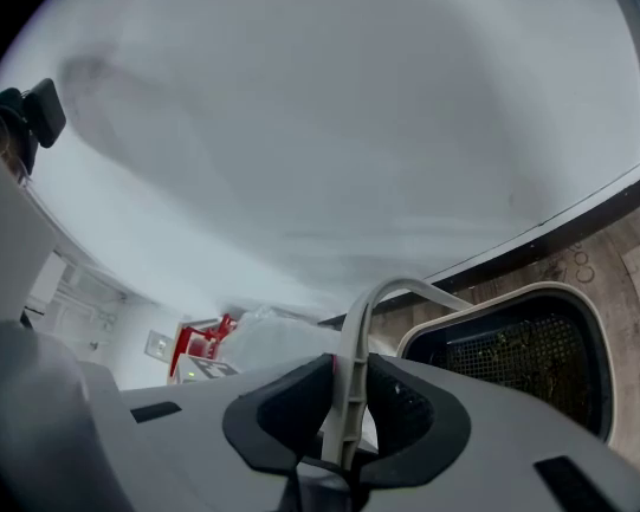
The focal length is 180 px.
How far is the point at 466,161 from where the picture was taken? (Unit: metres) 0.14 m
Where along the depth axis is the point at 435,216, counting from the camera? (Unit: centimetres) 21 cm
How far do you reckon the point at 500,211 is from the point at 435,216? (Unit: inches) 4 in
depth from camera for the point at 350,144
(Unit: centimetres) 17 cm
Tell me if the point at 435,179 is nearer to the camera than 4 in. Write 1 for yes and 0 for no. 0
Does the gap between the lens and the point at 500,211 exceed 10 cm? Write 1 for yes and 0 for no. 1
